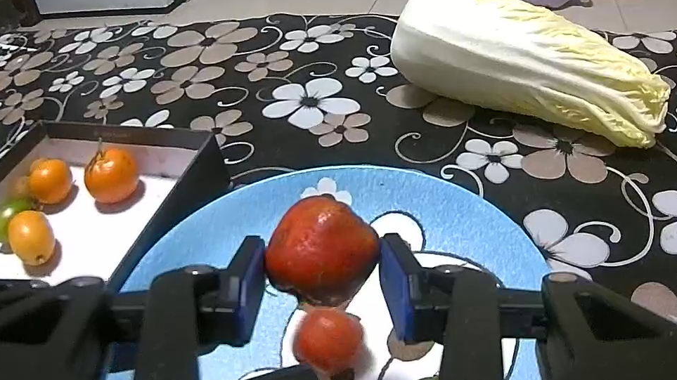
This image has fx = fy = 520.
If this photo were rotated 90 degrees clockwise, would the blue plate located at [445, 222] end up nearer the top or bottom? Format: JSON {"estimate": "bottom"}
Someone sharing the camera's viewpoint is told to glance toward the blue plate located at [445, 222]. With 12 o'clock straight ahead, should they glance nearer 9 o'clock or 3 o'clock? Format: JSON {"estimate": "3 o'clock"}
